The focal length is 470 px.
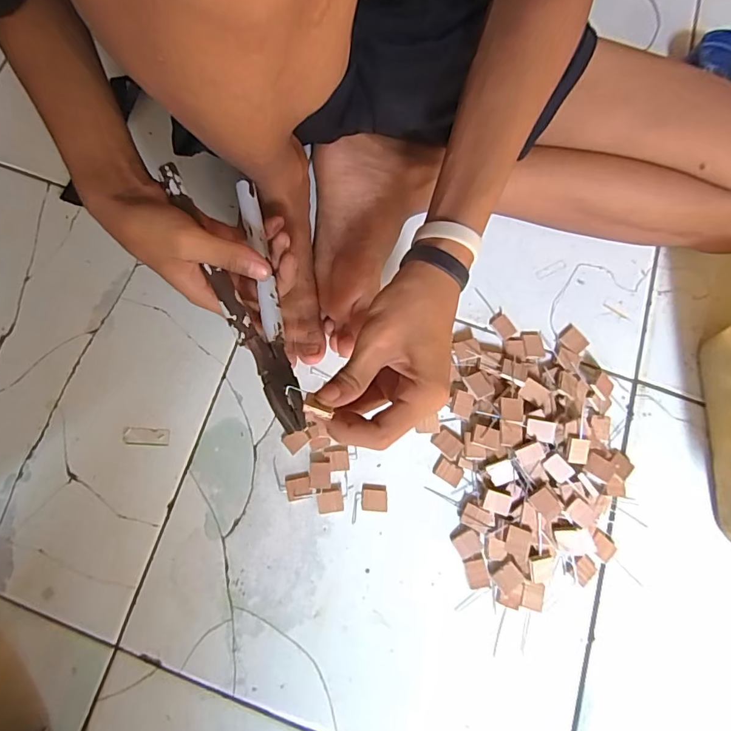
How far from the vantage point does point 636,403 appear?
0.54 meters

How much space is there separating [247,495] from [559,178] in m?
0.45

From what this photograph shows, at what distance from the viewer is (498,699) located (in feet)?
1.55

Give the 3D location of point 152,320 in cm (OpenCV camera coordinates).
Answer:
(-22.7, -4.9, 47.0)

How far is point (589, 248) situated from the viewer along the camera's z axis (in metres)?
0.56

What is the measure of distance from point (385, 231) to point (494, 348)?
0.560ft

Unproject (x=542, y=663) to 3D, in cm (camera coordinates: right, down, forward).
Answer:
(15.0, 26.0, 48.3)

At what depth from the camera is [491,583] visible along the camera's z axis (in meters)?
0.48

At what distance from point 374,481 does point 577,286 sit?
1.003 feet

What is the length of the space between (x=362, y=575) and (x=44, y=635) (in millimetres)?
298

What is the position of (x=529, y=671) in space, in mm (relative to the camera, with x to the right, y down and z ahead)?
(138, 267, 480)

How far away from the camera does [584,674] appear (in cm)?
49.1

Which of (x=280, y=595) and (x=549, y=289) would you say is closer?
(x=280, y=595)

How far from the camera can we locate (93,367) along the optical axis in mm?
456

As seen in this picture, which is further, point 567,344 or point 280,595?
point 567,344

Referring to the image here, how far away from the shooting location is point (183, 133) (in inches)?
15.56

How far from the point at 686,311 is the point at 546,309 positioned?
5.89 inches

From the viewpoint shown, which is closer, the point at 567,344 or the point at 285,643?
the point at 285,643

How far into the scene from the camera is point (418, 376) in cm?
31.9

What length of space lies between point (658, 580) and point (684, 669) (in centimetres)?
7.3

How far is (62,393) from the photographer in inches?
17.61
